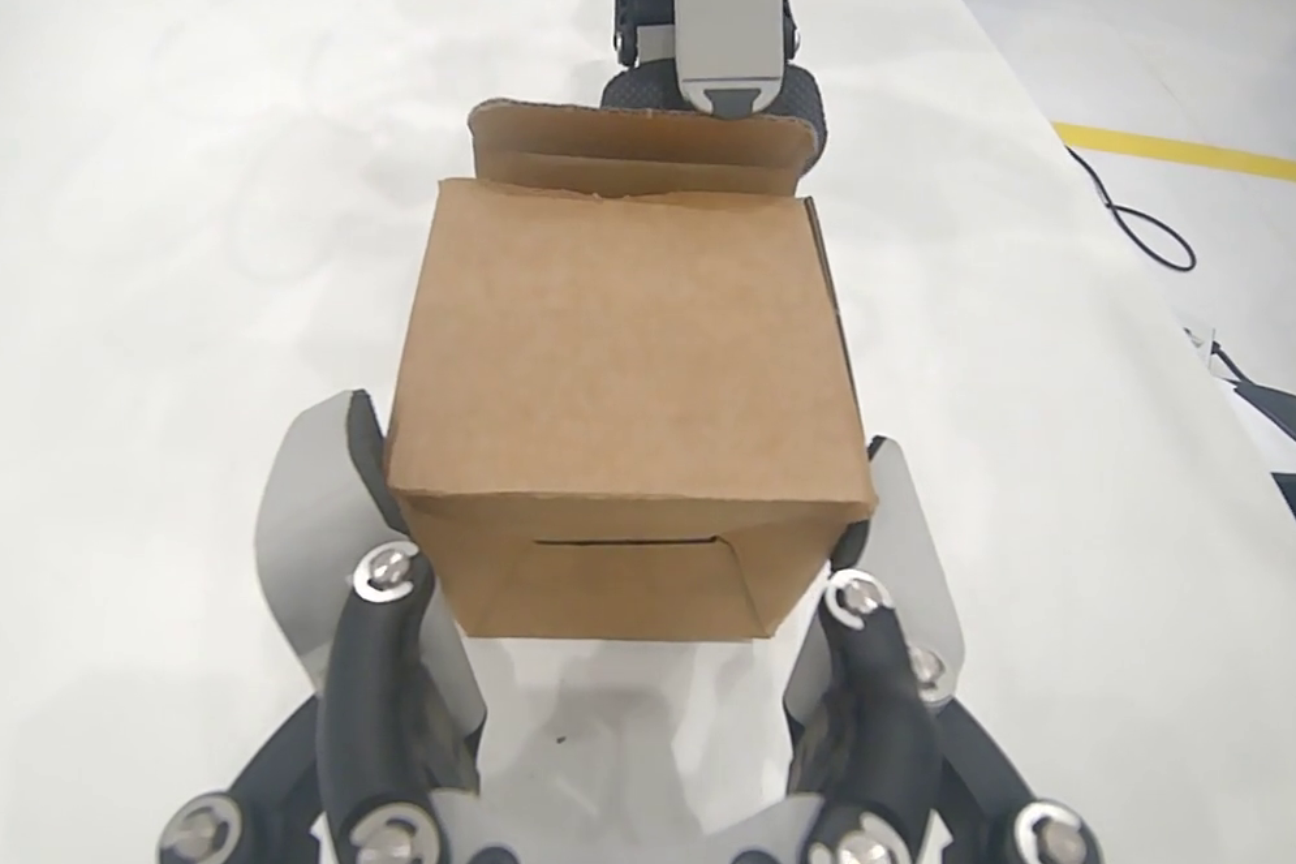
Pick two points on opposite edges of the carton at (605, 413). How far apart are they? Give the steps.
Physical size ~ 7.7 cm
Opposite edges: (394, 403), (861, 427)
Apparent size = sqrt((861 - 394)**2 + (427 - 403)**2) = 468 px
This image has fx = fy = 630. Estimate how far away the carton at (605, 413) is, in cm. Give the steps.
Depth = focal length * physical size / apparent size = 630 * 7.7 / 468 = 10.4 cm
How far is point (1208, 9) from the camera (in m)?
2.064
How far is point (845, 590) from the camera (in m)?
0.087
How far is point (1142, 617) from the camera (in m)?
0.187
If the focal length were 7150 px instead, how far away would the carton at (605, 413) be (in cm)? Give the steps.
Depth = focal length * physical size / apparent size = 7150 * 7.7 / 468 = 117.6 cm
